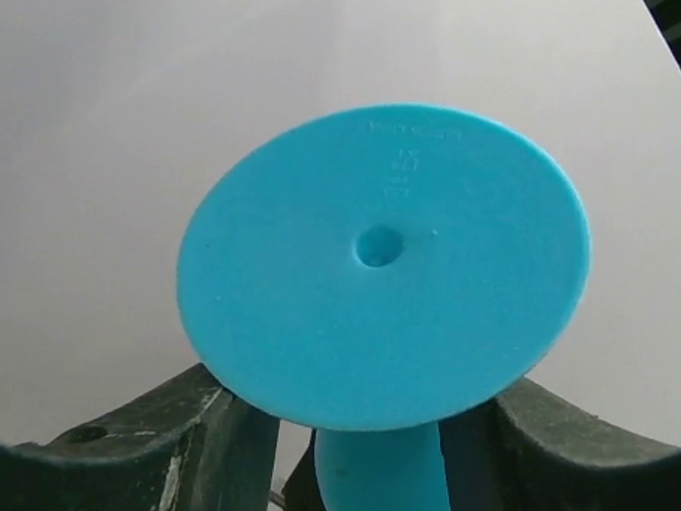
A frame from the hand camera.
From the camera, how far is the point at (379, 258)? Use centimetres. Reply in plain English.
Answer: In this image, the depth of the point at (379, 258) is roughly 10.9 centimeters.
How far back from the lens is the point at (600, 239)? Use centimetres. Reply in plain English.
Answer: The estimated depth of the point at (600, 239) from the camera is 62.3 centimeters.
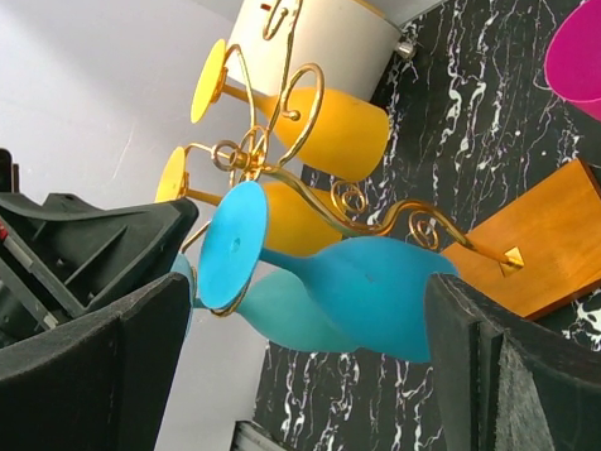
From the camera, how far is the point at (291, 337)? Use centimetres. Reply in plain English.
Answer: In this image, the depth of the point at (291, 337) is roughly 40.8 centimeters.
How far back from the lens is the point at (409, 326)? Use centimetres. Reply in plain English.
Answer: The estimated depth of the point at (409, 326) from the camera is 29.1 centimeters.
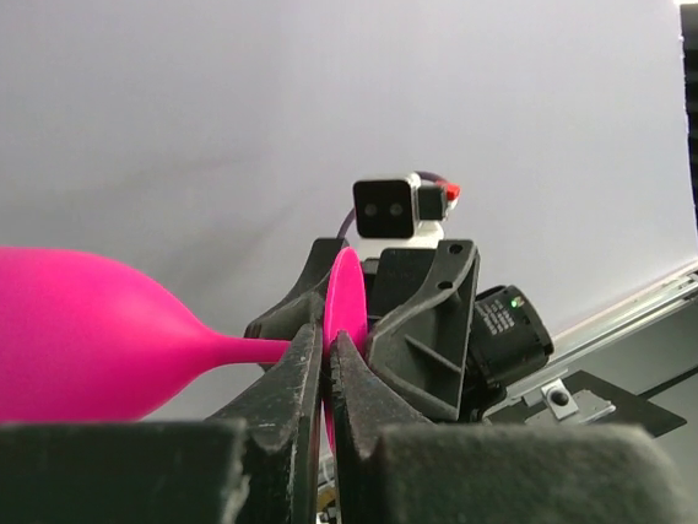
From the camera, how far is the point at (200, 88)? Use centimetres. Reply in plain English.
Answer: In this image, the depth of the point at (200, 88) is roughly 52.1 centimeters.
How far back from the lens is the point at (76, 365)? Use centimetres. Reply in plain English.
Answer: The estimated depth of the point at (76, 365) from the camera is 15.0 centimeters.
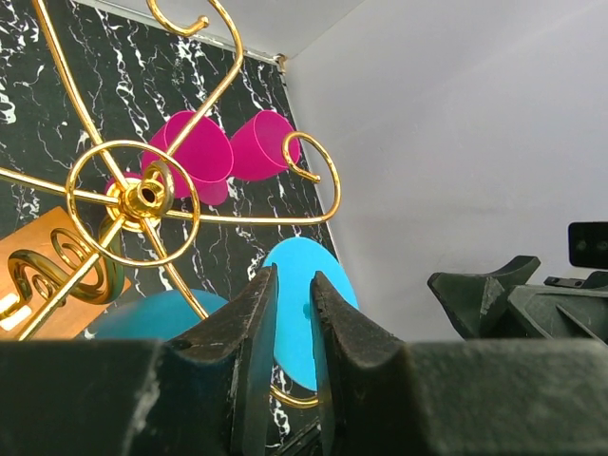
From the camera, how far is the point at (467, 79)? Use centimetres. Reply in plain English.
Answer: In this image, the depth of the point at (467, 79) is roughly 62.9 centimeters.
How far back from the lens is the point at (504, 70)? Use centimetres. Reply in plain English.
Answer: The estimated depth of the point at (504, 70) from the camera is 59.0 centimeters.
